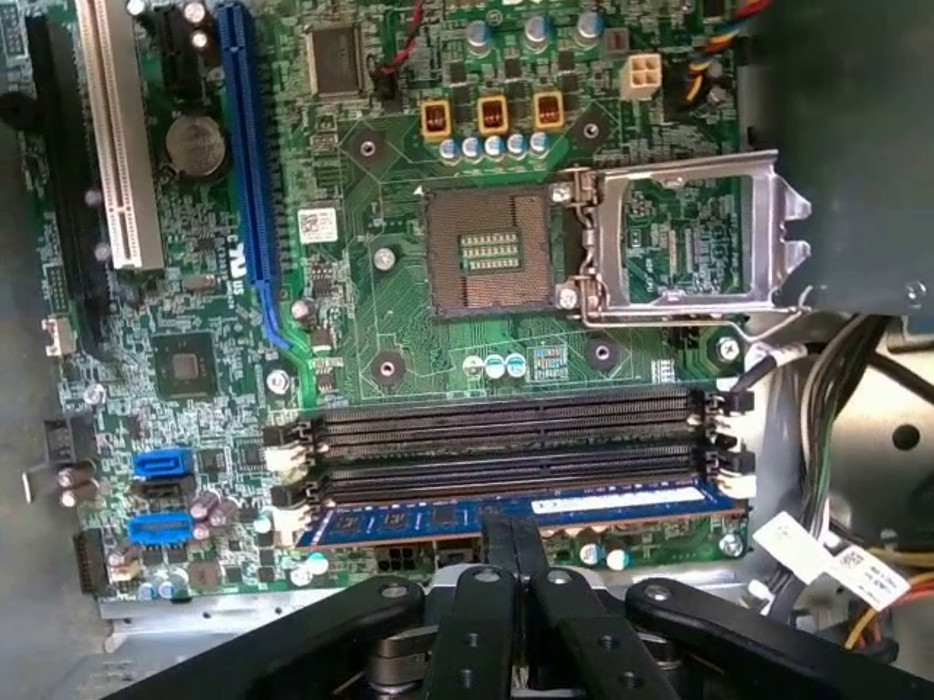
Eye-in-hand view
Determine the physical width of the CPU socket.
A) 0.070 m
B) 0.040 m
B

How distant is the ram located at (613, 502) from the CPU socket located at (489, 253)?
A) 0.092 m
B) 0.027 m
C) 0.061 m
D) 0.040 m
A

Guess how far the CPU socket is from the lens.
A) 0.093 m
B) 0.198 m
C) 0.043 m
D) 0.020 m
B

